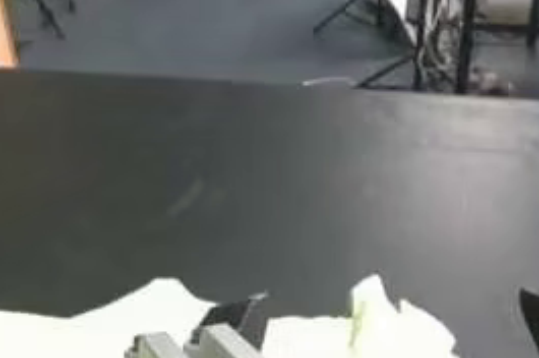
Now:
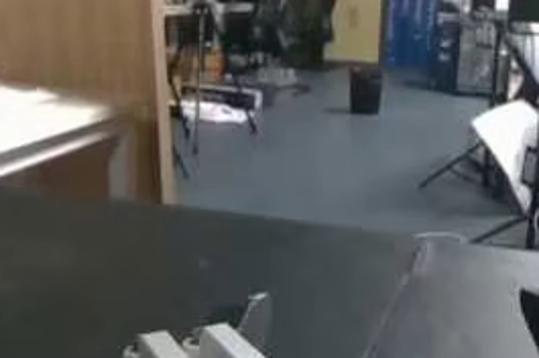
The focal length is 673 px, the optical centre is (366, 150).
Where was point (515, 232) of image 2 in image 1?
[402, 73]
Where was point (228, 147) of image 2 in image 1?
[111, 2]
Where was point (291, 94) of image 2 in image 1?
out of view
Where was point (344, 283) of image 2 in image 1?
[95, 135]
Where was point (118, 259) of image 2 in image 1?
out of view
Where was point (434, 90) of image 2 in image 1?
out of view
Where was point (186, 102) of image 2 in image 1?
out of view
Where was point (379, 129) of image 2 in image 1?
out of view
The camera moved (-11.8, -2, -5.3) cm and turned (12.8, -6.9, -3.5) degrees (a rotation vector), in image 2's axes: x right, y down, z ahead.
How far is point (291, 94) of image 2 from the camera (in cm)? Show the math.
Match in image 1: out of view, so can't triangulate
Depth by eye ≈ 598.7 cm
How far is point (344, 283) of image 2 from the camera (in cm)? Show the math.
Match in image 1: (95, 135)
Lens distortion: small
Corrected for the turn = (95, 135) rotated by (-12.8, 6.9, 3.5) degrees = (179, 271)
Shift in x = 179 − 344 = -165 px
Pixels from centre = 179 − 366 = -187 px
Depth = (focal length × move right − pixels from centre × move ahead) ÷ shift = (673 × (-11.8) − (-187) × (-5.3)) ÷ (-165) = (-7941.4 − 991.1) ÷ (-165) = -8932.5 ÷ (-165) = 54.1 cm
